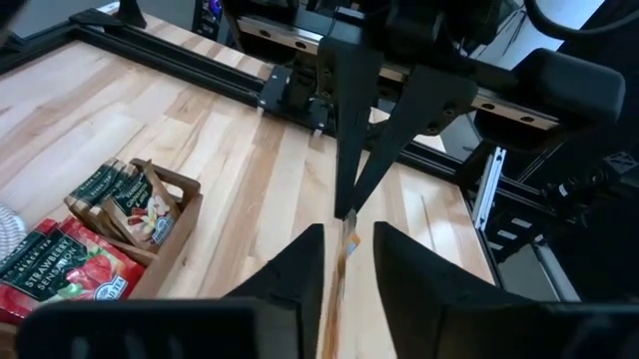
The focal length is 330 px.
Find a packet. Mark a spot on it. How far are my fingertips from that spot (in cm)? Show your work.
Where the fingertips would meet: at (351, 239), depth ≈ 11.0 cm
Packet: at (141, 207), depth ≈ 27.8 cm
Forward = object depth - fingertip depth = 27.8 - 11.0 = 16.8 cm
Right of the fingertips ≈ -16.5 cm
Down from the fingertips ≈ 0.3 cm
Straight-line distance = √(forward² + right² + down²) = √(16.8² + (-16.5)² + 0.3²) = 23.5 cm
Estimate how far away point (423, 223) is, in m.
0.519
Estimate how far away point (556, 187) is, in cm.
70.5
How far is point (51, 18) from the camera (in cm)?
48.4
